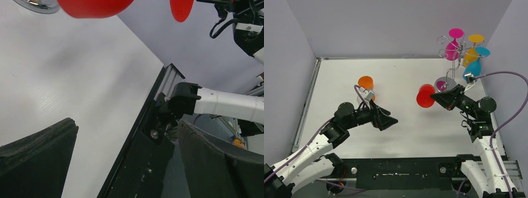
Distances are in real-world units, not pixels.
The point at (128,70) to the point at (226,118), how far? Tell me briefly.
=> approx 62.7 centimetres
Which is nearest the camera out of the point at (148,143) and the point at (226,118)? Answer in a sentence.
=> That's the point at (148,143).
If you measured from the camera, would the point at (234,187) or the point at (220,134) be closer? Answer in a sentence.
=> That's the point at (234,187).
